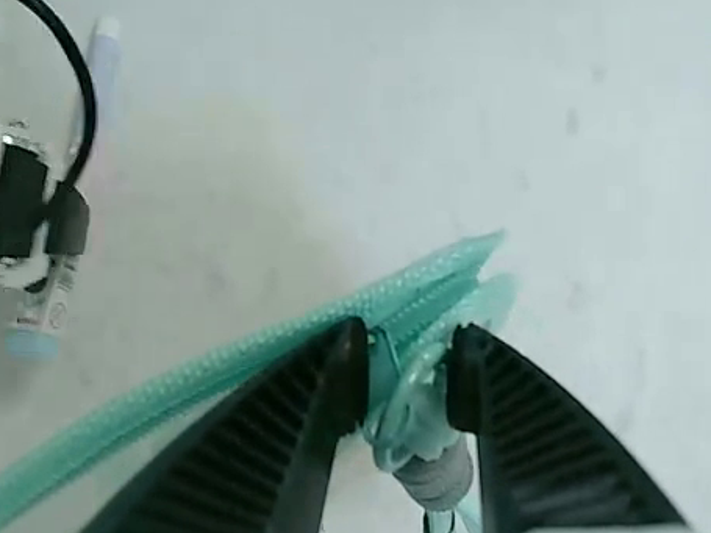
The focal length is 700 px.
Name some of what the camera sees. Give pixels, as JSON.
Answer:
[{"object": "teal zip strip", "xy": [219, 368]}]

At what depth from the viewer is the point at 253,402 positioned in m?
0.111

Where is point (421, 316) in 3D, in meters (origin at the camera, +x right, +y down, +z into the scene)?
(0.013, 0.010, 0.144)

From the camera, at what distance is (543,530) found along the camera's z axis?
0.271 feet

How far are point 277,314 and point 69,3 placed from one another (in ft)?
0.582

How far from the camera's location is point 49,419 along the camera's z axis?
31.6 centimetres

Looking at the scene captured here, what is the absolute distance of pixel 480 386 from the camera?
4.56 inches

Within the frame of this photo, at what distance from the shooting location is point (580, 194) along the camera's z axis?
31.6cm

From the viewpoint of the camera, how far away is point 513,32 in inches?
12.92

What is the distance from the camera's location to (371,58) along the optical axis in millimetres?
330

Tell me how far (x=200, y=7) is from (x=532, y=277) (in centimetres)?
20.1

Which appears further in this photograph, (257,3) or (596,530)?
(257,3)

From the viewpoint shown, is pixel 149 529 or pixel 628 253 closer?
pixel 149 529

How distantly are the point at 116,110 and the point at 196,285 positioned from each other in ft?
0.295

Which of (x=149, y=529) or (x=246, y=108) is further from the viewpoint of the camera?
(x=246, y=108)

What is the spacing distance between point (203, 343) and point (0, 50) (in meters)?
0.167

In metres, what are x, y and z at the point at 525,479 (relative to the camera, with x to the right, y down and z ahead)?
(0.023, 0.028, 0.093)

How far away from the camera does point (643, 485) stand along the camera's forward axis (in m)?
0.088
